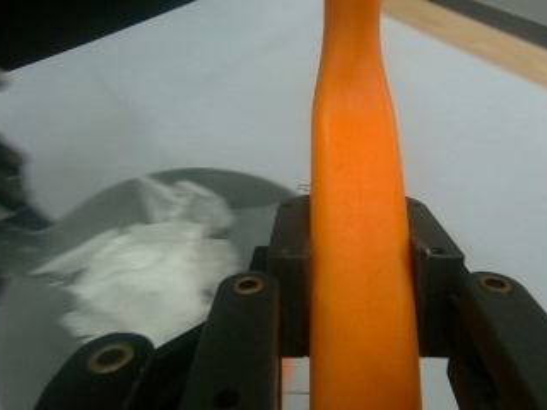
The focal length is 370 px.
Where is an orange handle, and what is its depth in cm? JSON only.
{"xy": [364, 354], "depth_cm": 7.3}
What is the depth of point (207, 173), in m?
0.273
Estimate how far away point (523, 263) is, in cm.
23.5
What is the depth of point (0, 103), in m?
0.349
